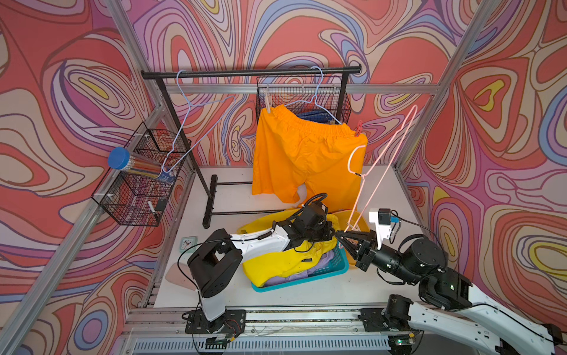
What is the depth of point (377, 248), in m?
0.503
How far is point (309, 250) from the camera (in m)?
0.749
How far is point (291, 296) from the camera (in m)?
0.802
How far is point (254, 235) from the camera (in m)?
0.545
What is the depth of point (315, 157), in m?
0.817
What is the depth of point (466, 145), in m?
0.795
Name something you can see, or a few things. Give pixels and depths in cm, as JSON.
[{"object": "black clothes rack", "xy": [212, 212], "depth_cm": 104.3}]
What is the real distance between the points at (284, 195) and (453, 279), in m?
0.730
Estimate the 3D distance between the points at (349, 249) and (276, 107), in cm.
51.8
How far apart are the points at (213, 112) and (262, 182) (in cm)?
40.0
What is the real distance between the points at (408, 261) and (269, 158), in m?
0.646
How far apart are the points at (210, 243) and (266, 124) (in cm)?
48.8
